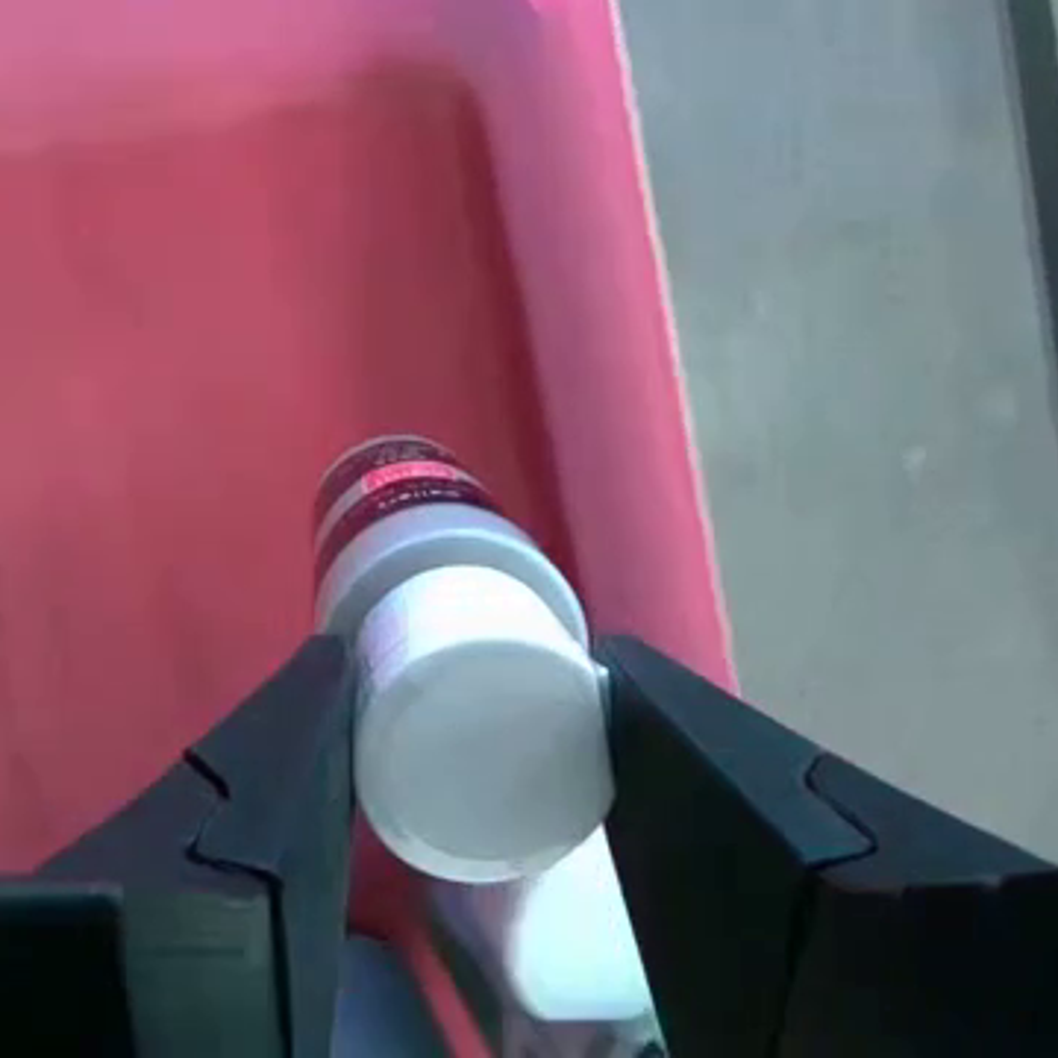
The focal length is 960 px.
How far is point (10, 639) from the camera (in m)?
0.206
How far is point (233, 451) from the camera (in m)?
0.215
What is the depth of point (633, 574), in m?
0.200
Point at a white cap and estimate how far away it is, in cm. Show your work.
Pixel: (483, 762)
Opposite edges: (357, 724), (603, 724)
Size in pixels = 603 − 357 = 246 px
True size ≈ 2.3 cm
Distance from the camera = focal length × true size / size in pixels = 960 × 2.3 / 246 = 9.0 cm
